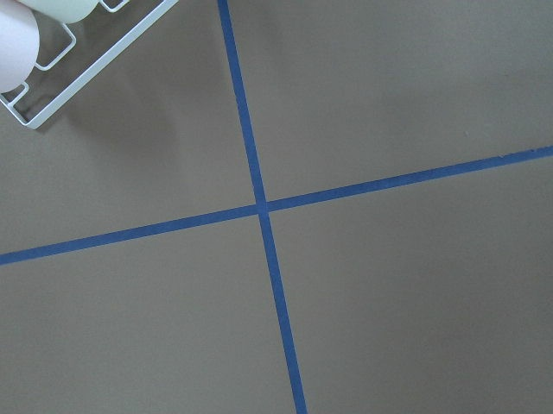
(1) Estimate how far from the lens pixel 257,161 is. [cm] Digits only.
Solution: 37.7
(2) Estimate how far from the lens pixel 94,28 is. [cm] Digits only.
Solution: 38.1
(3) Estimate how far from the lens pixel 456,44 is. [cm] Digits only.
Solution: 38.1
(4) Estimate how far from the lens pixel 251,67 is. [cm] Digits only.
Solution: 38.2
